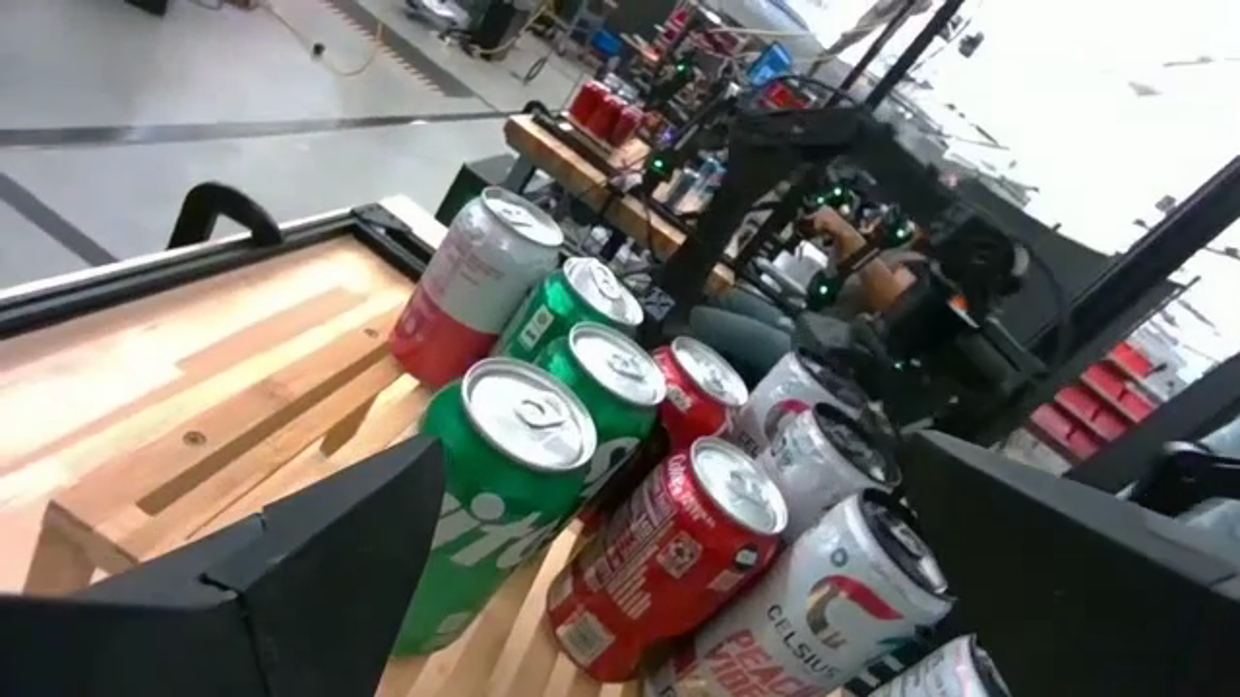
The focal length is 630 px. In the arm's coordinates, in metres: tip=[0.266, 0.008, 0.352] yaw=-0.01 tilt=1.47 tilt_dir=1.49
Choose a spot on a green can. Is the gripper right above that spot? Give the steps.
Green can: pixel (508, 465)
Going straight down, the gripper lands: below the image
Gap right in the image: about -0.005 m
Gap up in the image: about 0.080 m
Image right, in the arm's axes = (cos(yaw), sin(yaw)) = (cos(-0.01), sin(-0.01)) = (1.000, -0.010)
Image up, in the arm's axes = (-sin(yaw), cos(yaw)) = (0.010, 1.000)
Move = gap right * image right + gap up * image up = -0.005 * (1.000, -0.010) + 0.080 * (0.010, 1.000) = (-0.004, 0.080) m
Target = tip + move = (0.266, 0.008) + (-0.004, 0.080) = (0.262, 0.088) m
Distance to move = sqrt((-0.004)^2 + 0.080^2) = 0.080 m
Lined up (within 0.02 m)? 0.080 >= 0.02, so no
